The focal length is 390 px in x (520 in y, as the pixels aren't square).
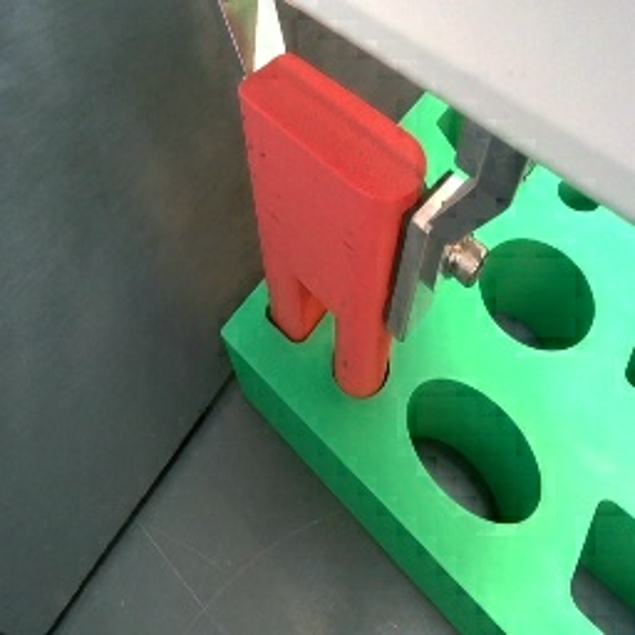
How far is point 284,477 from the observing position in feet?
0.682

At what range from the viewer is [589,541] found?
16.6 cm

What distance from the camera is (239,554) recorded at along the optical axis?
19.3 cm

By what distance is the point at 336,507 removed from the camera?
0.653 ft

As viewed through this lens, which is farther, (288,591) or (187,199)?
(187,199)

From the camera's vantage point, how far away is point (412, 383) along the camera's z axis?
172 mm

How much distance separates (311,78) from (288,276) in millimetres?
60

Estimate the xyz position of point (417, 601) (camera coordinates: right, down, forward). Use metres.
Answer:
(0.049, 0.097, 0.177)

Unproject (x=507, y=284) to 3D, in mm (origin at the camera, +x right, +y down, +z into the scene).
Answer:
(114, -16, 223)

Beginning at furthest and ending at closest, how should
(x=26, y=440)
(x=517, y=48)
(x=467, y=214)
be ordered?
(x=26, y=440) > (x=467, y=214) > (x=517, y=48)

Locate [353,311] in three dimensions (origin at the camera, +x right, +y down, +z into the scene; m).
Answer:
(0.016, -0.002, 0.140)

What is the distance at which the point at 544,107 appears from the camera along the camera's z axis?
58 mm

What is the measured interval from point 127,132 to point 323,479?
17.0 centimetres

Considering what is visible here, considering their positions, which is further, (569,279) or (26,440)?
(569,279)

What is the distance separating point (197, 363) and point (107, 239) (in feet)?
0.221

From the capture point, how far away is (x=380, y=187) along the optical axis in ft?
0.353

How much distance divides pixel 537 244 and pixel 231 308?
17.1 cm

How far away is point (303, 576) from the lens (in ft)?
0.610

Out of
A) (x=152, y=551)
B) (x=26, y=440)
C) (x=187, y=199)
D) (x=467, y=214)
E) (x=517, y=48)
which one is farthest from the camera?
(x=187, y=199)

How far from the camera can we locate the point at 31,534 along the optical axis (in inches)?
6.96

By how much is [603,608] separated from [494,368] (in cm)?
9.3

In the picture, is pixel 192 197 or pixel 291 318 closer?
pixel 291 318

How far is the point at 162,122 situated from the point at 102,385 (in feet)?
0.364
